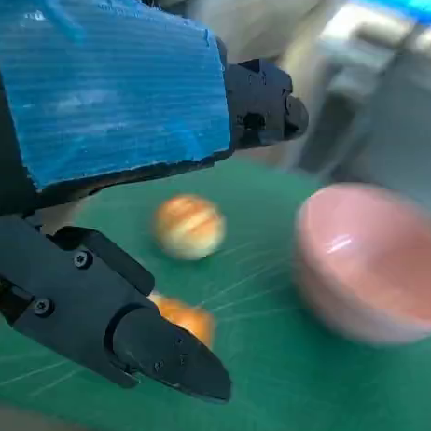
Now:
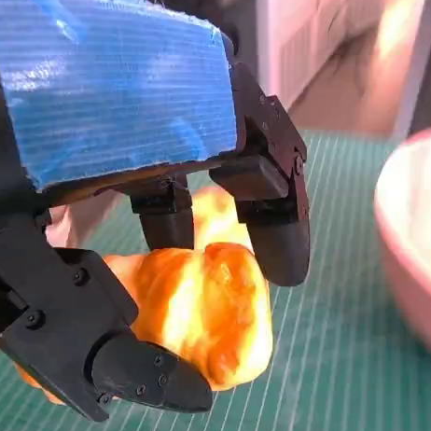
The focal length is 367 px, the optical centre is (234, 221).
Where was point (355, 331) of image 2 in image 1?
[271, 301]
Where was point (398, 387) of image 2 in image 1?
[294, 334]
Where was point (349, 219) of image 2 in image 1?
[268, 230]
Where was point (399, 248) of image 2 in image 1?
[310, 251]
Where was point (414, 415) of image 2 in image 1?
[301, 349]
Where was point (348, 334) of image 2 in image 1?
[266, 303]
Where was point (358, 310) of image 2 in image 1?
[272, 289]
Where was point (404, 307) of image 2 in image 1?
[305, 285]
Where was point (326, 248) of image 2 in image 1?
[253, 248]
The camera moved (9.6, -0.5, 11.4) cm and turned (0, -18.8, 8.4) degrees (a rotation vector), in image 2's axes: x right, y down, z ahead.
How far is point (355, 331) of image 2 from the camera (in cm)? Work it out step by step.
Match in image 1: (271, 301)
Lens distortion: small
With the camera's turn undone = (271, 301) rotated by (0, 18.8, -8.4) degrees = (414, 293)
Disparity in x = 414 - 355 = 59 px
Pixels from centre = 414 - 234 = 180 px
Depth = (focal length * move right - pixels from centre * move ahead) / disparity = (367 * 9.6 - 180 * 11.4) / 59 = (3523.2 - 2052) / 59 = 1471.2 / 59 = 24.9 cm
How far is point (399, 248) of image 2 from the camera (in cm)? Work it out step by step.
Match in image 1: (310, 251)
Lens distortion: small
With the camera's turn undone = (310, 251) rotated by (0, 18.8, -8.4) degrees = (454, 232)
Disparity in x = 454 - 399 = 55 px
Pixels from centre = 454 - 234 = 220 px
Depth = (focal length * move right - pixels from centre * move ahead) / disparity = (367 * 9.6 - 220 * 11.4) / 55 = (3523.2 - 2508) / 55 = 1015.2 / 55 = 18.5 cm
